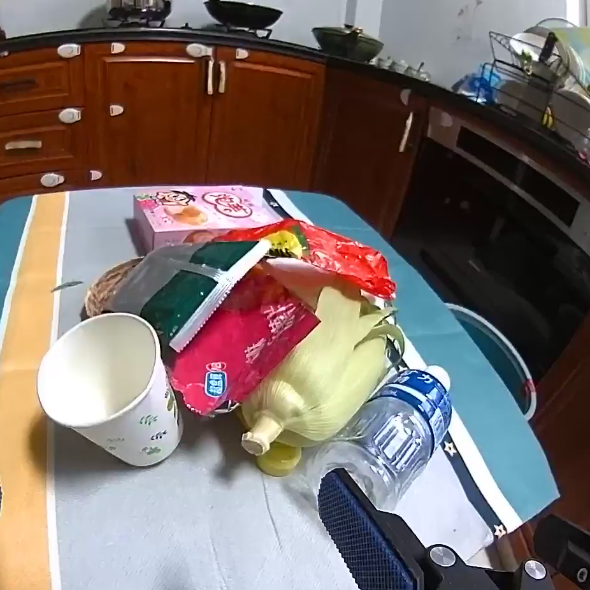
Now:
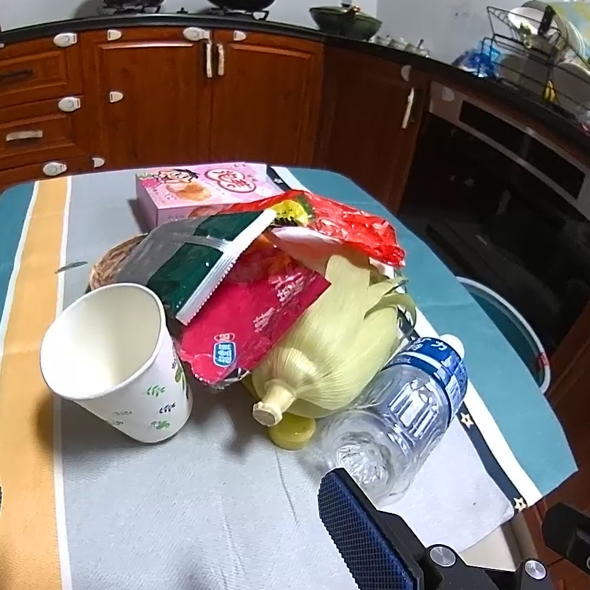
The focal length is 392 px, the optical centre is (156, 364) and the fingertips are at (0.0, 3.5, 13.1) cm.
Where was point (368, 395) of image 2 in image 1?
[353, 426]
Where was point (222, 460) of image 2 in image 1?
[210, 485]
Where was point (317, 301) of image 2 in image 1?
[308, 337]
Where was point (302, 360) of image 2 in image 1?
[291, 393]
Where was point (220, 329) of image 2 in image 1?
[212, 357]
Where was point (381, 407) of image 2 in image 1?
[365, 439]
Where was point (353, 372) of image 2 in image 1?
[340, 405]
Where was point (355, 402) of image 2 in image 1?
[340, 434]
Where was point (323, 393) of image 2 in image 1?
[310, 425]
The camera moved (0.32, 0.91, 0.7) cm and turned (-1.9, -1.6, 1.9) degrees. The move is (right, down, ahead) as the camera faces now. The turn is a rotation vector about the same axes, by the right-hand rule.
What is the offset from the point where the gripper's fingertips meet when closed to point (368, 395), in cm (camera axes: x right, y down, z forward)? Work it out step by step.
Same point in image 1: (353, 426)
Lens distortion: too large to triangulate
Depth ≈ 21.4 cm
Right of the camera ≈ 12.9 cm
Down from the camera ≈ 1.9 cm
Offset = (right, down, depth) - fingertips = (12.9, 1.9, 21.4) - (0.0, 3.5, 13.1) = (12.9, -1.6, 8.3) cm
Between the fingers? no
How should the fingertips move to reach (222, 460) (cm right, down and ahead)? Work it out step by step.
Same point in image 1: (210, 485)
Lens distortion: small
Without the rotation = (210, 485) rotated by (1.9, 1.6, -1.9) degrees = (224, 469)
Parallax in y = 469 - 460 = 9 px, too small to triangulate
Depth ≈ 24.0 cm
Right of the camera ≈ 4.1 cm
Down from the camera ≈ 6.1 cm
Offset = (right, down, depth) - fingertips = (4.1, 6.1, 24.0) - (0.0, 3.5, 13.1) = (4.1, 2.6, 10.9) cm
Between the fingers? no
